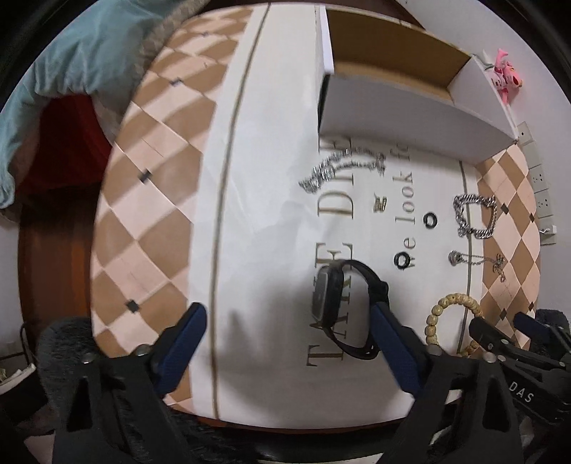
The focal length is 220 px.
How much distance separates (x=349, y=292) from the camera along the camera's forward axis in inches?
6.02

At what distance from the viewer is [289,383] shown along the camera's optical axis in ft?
0.483

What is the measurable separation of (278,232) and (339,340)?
92mm

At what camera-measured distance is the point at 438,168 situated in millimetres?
160

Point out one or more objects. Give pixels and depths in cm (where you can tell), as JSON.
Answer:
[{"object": "white printed panel", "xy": [271, 178], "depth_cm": 16.2}, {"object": "black watch", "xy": [342, 306]}]

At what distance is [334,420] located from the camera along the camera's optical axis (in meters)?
0.142

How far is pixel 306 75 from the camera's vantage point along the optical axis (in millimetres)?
172

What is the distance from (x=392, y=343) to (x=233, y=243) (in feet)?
0.404

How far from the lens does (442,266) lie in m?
0.152

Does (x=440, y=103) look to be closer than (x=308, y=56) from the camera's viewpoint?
Yes

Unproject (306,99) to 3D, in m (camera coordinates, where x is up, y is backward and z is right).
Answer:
(0.131, -0.169, 0.018)

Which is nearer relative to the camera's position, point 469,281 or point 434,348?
point 434,348

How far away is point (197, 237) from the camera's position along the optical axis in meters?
0.159

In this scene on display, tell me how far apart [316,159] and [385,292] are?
0.372ft

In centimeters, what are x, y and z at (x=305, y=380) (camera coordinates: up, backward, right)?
(-10.8, -14.7, 1.5)

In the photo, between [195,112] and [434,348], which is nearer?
[434,348]

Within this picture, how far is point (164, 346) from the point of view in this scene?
70 mm

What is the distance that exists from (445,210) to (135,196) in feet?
0.924
